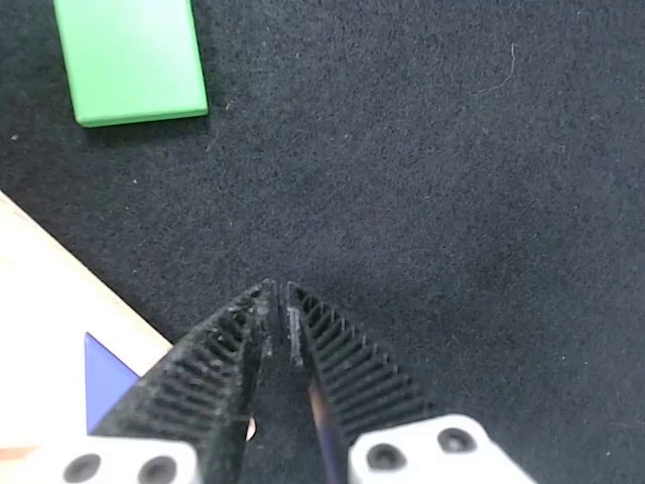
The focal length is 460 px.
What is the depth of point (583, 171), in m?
0.17
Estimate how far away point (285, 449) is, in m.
0.15
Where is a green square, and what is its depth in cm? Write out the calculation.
Pixel: (132, 61)
Opposite edges: (64, 65), (199, 51)
Span in the image = √((199 - 64)² + (65 - 51)²) = 136 px
Real span ≈ 3.6 cm
Depth = focal length × real span / span in the image = 460 × 3.6 / 136 = 12.2 cm
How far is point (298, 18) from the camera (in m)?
0.15
